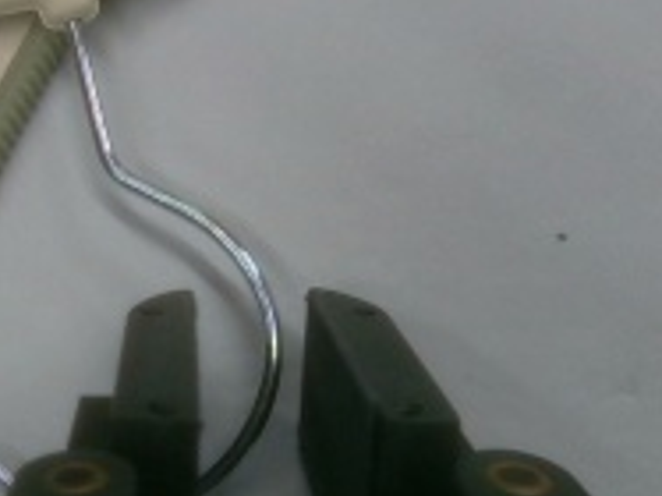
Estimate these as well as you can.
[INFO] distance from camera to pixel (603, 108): 0.14 meters
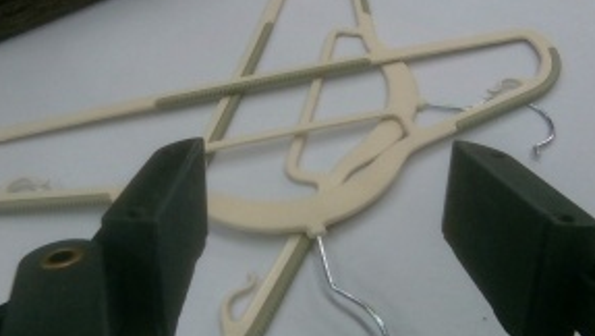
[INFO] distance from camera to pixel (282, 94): 0.31 meters
